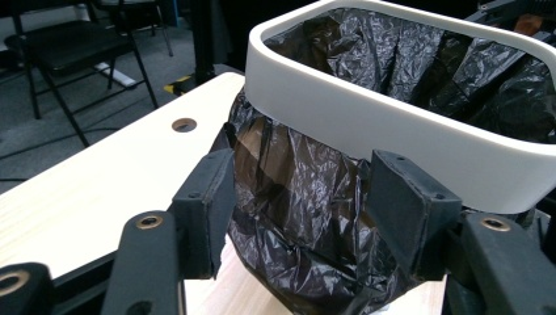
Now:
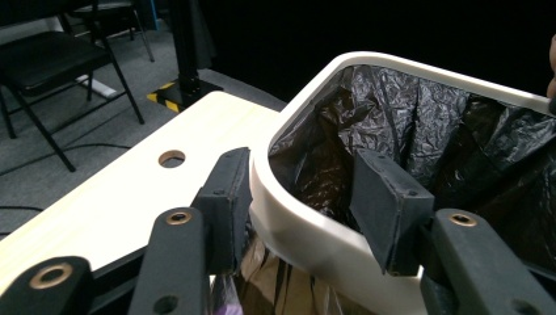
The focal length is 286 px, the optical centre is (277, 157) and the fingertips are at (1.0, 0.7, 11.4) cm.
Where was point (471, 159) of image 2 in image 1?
[443, 87]
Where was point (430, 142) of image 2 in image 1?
[408, 72]
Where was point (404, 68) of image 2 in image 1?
[388, 11]
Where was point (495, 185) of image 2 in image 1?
[462, 109]
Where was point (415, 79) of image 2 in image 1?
[397, 20]
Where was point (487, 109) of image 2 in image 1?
[459, 45]
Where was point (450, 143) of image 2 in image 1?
[425, 73]
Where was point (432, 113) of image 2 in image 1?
[410, 48]
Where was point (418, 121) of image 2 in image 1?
[398, 54]
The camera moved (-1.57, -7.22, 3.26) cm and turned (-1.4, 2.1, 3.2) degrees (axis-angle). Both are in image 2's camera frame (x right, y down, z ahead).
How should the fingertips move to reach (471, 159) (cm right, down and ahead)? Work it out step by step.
Same point in image 1: (443, 87)
Lens distortion: small
Corrected for the turn = (443, 87) rotated by (1.4, -2.1, -3.2) degrees = (426, 72)
Parallax in y = 72 - 159 = -87 px
Pixels from centre = 72 - 157 = -85 px
Depth = (focal length · move down - pixels from centre · move ahead) / parallax = (286 · (-7.22) - (-85) · 3.26) / (-87) = (-2064.92 - (-277.1)) / (-87) = -1787.82 / (-87) = 20.5 cm
Right of the camera ≈ 14.1 cm
Down from the camera ≈ 0.1 cm
Offset = (right, down, depth) - fingertips = (14.1, 0.1, 20.5) - (1.0, 0.7, 11.4) = (13.1, -0.6, 9.1) cm
Between the fingers? no
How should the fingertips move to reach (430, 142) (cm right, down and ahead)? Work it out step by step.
Same point in image 1: (408, 72)
Lens distortion: small
Corrected for the turn = (408, 72) rotated by (1.4, -2.1, -3.2) degrees = (391, 59)
Parallax in y = 59 - 142 = -83 px
Pixels from centre = 59 - 157 = -98 px
Depth = (focal length · move down - pixels from centre · move ahead) / parallax = (286 · (-7.22) - (-98) · 3.26) / (-83) = (-2064.92 - (-319.48)) / (-83) = -1745.44 / (-83) = 21.0 cm
Right of the camera = (x - centre x) · depth / focal length = (430 - 277) · 21.0 / 286 = 11.2 cm
Down from the camera = (y - centre y) · depth / focal length = (142 - 157) · 21.0 / 286 = -1.1 cm
Offset = (right, down, depth) - fingertips = (11.2, -1.1, 21.0) - (1.0, 0.7, 11.4) = (10.2, -1.8, 9.6) cm
Between the fingers? no
